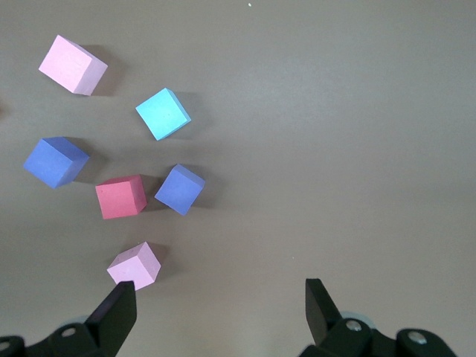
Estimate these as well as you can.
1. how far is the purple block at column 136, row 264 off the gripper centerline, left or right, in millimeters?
168mm left
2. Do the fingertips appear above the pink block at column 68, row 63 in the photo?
no
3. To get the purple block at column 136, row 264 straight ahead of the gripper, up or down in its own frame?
down
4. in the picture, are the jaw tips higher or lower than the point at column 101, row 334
higher
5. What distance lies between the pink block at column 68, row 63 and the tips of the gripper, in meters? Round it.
0.44m
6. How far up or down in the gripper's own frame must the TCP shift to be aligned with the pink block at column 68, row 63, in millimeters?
204mm up
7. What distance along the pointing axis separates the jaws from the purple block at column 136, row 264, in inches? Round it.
13in
